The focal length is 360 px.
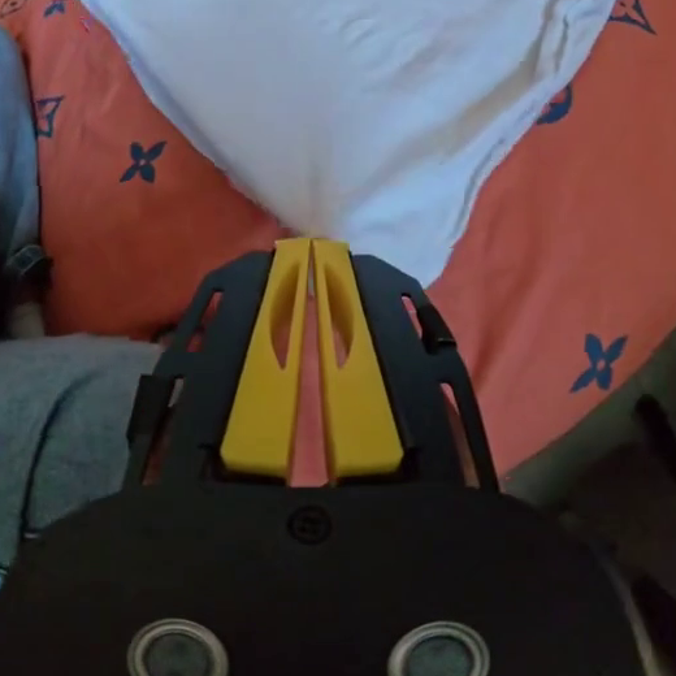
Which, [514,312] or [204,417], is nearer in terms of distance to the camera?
[204,417]

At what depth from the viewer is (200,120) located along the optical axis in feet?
0.825

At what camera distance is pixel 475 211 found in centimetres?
23.5

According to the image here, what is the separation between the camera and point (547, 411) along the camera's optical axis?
0.254 m

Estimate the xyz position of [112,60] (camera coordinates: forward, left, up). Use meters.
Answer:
(0.269, 0.248, 0.290)

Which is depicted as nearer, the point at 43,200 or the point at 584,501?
the point at 43,200

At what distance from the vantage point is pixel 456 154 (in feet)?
0.743

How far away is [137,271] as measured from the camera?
0.282m

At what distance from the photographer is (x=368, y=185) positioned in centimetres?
23.4

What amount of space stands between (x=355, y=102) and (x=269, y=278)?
0.214 m

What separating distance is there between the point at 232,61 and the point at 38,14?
0.421m

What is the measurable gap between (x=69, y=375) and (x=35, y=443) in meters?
0.046

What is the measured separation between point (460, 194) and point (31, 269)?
411mm

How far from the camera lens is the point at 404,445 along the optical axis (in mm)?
70

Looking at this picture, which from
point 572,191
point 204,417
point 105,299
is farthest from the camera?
point 105,299

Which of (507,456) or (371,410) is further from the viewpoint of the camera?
(507,456)

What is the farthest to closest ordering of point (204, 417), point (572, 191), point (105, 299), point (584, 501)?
point (584, 501) > point (105, 299) > point (572, 191) > point (204, 417)

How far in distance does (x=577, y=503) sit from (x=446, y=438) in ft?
3.086

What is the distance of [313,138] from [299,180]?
0.034 metres

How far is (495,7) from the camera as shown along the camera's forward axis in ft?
0.702

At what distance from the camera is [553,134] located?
22.3 cm

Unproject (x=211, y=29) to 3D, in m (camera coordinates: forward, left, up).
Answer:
(0.242, 0.116, 0.281)

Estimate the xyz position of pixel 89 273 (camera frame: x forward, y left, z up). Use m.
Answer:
(0.296, 0.237, 0.050)
